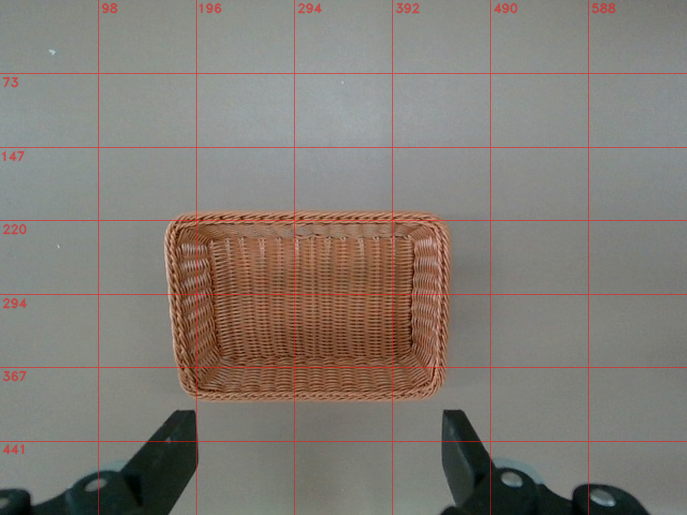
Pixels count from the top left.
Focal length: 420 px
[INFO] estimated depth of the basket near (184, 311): 52.1 centimeters
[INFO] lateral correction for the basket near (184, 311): left
